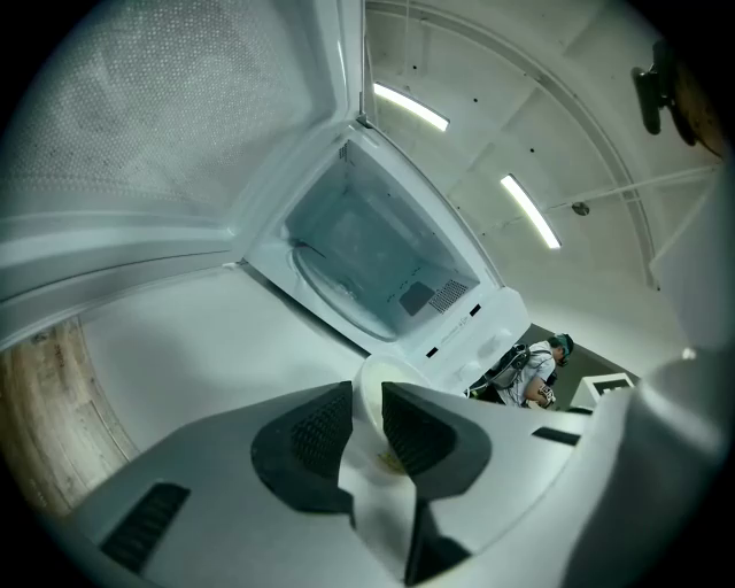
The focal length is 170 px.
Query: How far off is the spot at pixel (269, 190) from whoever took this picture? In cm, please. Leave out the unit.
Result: 14.9
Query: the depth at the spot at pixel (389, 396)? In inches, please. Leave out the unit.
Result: 3.8
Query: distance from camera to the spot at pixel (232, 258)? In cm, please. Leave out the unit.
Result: 17.2
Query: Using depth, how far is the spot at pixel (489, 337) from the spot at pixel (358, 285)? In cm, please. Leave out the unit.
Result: 34.0
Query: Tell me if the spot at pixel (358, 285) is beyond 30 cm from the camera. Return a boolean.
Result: true
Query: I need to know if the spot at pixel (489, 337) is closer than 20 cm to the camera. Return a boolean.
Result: false
